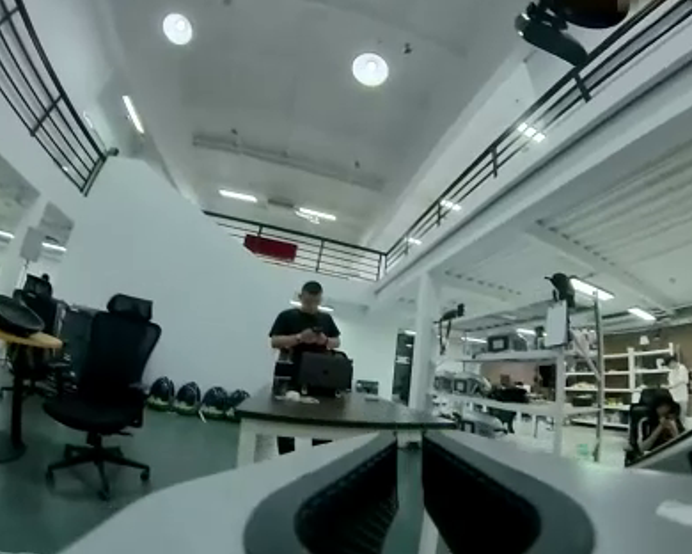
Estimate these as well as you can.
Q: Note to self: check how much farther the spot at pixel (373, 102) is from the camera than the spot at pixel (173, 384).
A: About 1.79 m.
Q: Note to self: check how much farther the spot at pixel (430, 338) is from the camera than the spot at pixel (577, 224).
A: About 1.02 m.
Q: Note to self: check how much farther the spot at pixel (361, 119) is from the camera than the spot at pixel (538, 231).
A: About 3.24 m.
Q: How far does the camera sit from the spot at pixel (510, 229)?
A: About 2.27 m.
